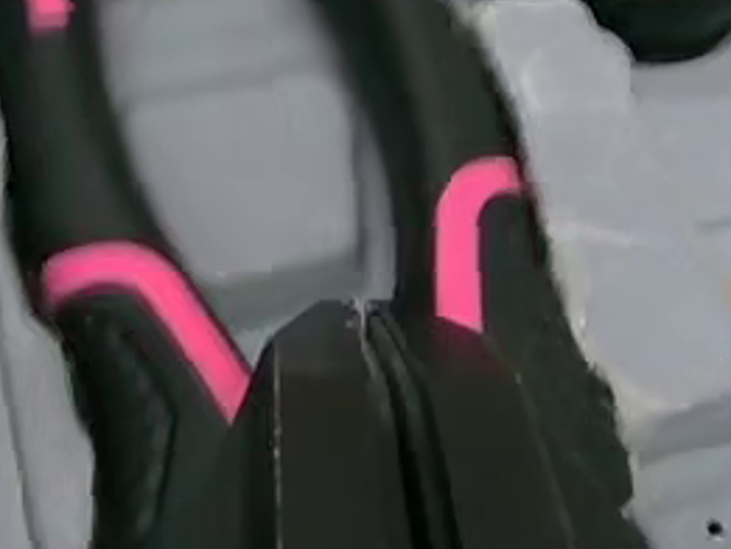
- the pliers @ (60,116) observed depth (cm): 11
- the pliers @ (60,116) ↔ the spot at pixel (99,441) distance (cm): 4
- distance between the spot at pixel (273,471) and the spot at pixel (144,365) (cm): 3
- camera-nearest of the spot at pixel (99,441) and the spot at pixel (273,471): spot at pixel (273,471)
